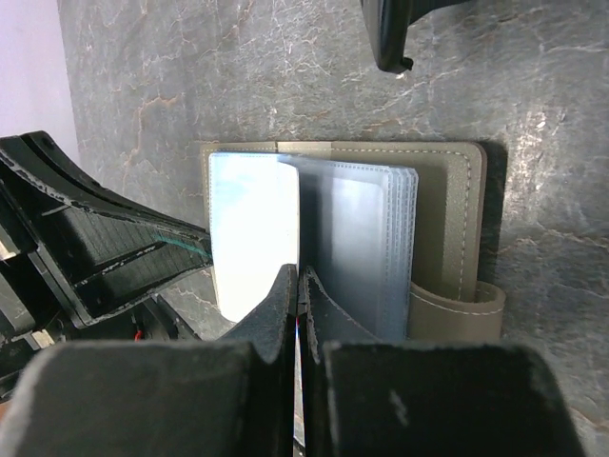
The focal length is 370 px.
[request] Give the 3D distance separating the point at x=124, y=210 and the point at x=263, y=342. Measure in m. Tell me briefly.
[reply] The 3D distance between the point at x=124, y=210 and the point at x=263, y=342 comes to 0.154 metres.
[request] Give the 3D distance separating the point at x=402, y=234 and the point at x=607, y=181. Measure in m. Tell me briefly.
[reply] The 3D distance between the point at x=402, y=234 and the point at x=607, y=181 comes to 0.052 metres.
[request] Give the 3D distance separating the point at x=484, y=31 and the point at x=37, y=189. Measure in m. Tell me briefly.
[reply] The 3D distance between the point at x=484, y=31 and the point at x=37, y=189 comes to 0.198 metres.
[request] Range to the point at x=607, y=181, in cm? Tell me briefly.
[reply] In camera coordinates, the point at x=607, y=181 has a depth of 8.8 centimetres.
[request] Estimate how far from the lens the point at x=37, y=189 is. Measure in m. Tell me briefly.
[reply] The depth of the point at x=37, y=189 is 0.179 metres.
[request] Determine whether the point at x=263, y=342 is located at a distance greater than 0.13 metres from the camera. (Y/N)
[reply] N.
